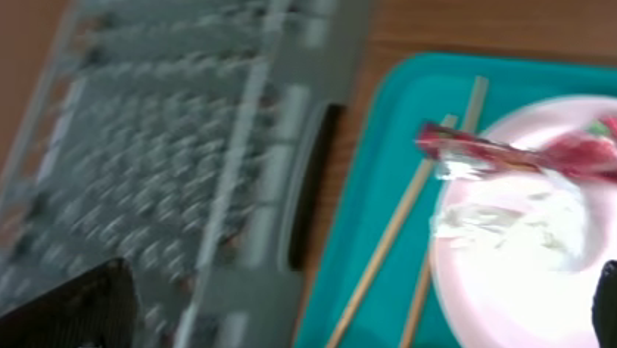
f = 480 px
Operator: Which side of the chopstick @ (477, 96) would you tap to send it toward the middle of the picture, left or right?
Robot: Right.
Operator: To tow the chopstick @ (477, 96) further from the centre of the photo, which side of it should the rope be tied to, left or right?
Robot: Right.
